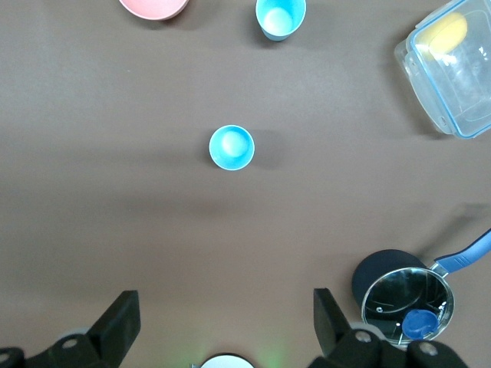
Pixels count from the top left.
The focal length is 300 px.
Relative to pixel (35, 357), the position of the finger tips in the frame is higher.
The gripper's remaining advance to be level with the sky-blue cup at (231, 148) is 42.8 cm.
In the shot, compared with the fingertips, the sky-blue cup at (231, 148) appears higher.
